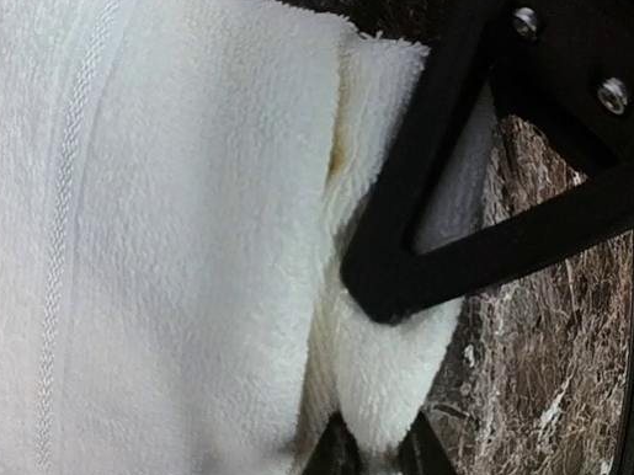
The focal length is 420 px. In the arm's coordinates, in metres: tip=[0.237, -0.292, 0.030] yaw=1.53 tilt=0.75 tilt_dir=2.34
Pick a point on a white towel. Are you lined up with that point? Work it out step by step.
White towel: at (170, 217)
Where the gripper would land if lowered vertically: (346, 410)
Error right in the picture ≈ -0.045 m
Error up in the picture ≈ 0.051 m
Picture right, in the arm's axes = (cos(yaw), sin(yaw)) = (cos(1.53), sin(1.53)) = (0.041, 0.999)
Picture up, in the arm's axes = (-sin(yaw), cos(yaw)) = (-0.999, 0.041)
Move = error right · picture right + error up · picture up = -0.045 · (0.041, 0.999) + 0.051 · (-0.999, 0.041) = (-0.053, -0.043) m
Goal = tip + move = (0.237, -0.292) + (-0.053, -0.043) = (0.184, -0.335) m
Length of the move = √((-0.053)² + (-0.043)²) = 0.068 m
Lined up (within 0.02 m)? 0.068 ≥ 0.02, so no
